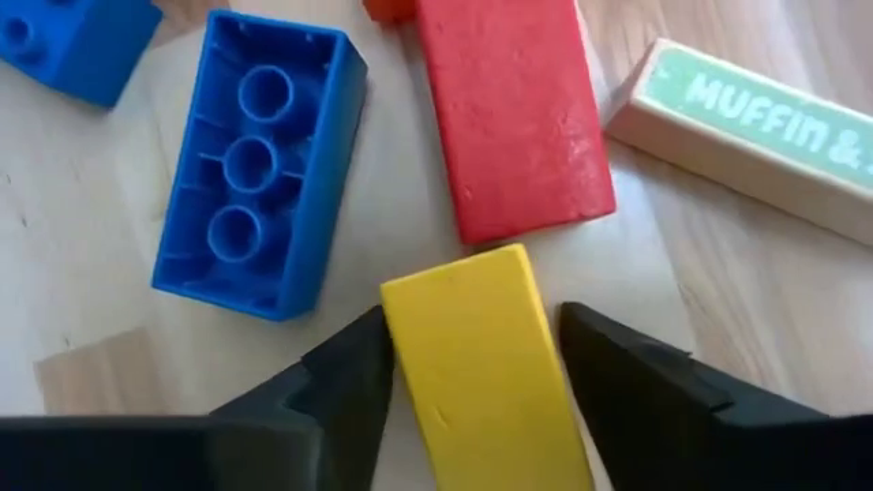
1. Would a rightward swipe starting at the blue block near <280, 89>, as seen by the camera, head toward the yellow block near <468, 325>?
Yes
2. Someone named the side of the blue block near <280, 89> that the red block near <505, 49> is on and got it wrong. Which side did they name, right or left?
Left
